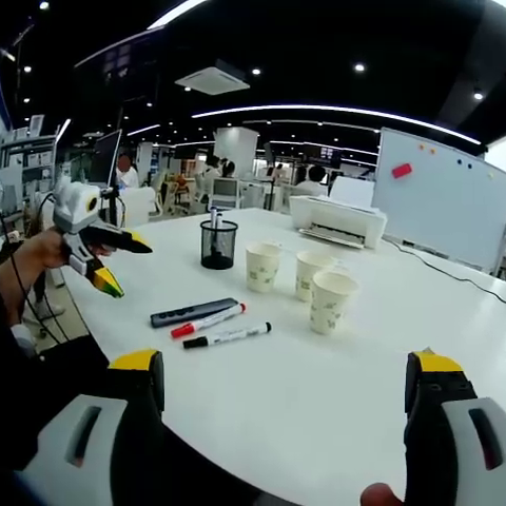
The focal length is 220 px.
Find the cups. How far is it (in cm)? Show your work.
Location: (263, 267)
Edge pixels: (263, 242), (263, 292)
Apparent size = 292 - 242 = 50 px
Actual size ≈ 10.2 cm
Depth = focal length × actual size / apparent size = 220 × 10.2 / 50 = 44.9 cm
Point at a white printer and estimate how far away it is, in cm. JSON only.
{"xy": [339, 219], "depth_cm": 90.8}
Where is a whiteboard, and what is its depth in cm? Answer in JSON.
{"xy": [442, 199], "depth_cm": 95.5}
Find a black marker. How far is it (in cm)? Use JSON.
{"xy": [229, 335], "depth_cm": 28.7}
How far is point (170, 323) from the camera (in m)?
0.29
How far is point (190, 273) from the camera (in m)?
0.46
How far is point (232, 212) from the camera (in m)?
1.21
